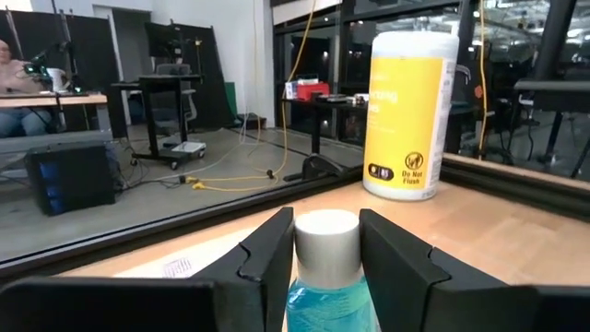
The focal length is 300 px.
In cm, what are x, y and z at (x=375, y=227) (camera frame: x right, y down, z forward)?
(2.3, 1.7, 8.6)

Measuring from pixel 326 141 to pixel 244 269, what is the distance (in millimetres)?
4366

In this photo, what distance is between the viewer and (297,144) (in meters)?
4.286

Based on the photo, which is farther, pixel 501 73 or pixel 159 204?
pixel 501 73

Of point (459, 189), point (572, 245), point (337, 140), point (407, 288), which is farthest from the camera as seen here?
point (337, 140)

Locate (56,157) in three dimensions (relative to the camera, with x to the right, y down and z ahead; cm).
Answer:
(-172.7, -8.5, 211.4)

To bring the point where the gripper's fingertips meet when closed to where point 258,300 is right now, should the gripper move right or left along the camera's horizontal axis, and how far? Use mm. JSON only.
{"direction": "left", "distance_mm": 18}

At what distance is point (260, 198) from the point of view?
382 mm

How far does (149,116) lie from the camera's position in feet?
10.444

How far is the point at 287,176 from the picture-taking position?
117.66 inches

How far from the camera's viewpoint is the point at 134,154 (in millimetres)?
3293

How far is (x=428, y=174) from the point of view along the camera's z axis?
15.87 inches

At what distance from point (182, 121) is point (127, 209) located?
149.5 centimetres

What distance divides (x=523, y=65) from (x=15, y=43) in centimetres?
513.3

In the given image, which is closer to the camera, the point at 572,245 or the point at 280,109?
the point at 572,245

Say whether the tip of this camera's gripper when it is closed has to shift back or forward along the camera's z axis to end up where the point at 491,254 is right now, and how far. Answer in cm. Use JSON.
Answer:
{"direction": "forward", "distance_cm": 18.2}

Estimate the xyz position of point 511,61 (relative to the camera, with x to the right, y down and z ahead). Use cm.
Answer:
(202.3, -102.1, 279.7)

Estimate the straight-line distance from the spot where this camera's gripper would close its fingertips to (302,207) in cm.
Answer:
28.0

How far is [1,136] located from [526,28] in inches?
176.95

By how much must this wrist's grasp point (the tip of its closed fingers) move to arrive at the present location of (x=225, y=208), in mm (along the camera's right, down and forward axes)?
(-95, 28, 242)

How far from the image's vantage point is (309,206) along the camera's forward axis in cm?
39.4

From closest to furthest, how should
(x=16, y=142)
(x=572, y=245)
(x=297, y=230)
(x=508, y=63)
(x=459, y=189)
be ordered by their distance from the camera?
(x=297, y=230) → (x=572, y=245) → (x=459, y=189) → (x=16, y=142) → (x=508, y=63)

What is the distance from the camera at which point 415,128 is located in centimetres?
38.1

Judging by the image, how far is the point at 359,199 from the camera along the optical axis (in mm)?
417

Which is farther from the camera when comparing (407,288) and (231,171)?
(231,171)

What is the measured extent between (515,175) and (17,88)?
130.78 inches

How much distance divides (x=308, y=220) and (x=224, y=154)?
3.770 metres
